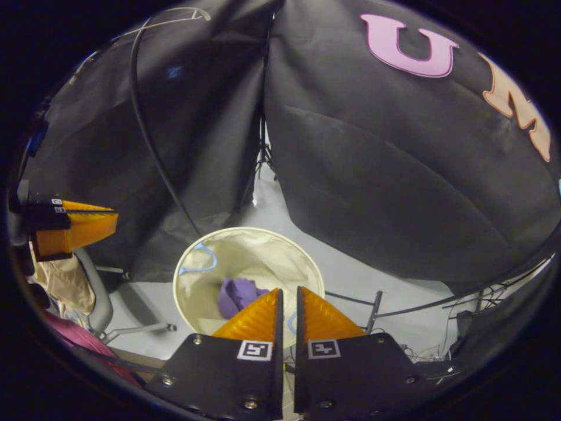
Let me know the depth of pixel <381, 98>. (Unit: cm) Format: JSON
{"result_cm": 37}
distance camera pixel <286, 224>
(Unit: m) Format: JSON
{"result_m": 0.87}
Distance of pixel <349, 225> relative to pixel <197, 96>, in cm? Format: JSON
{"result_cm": 77}
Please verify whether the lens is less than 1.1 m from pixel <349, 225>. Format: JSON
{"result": true}
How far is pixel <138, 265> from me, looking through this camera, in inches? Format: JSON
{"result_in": 31}
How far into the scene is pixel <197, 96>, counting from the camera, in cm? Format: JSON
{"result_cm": 48}
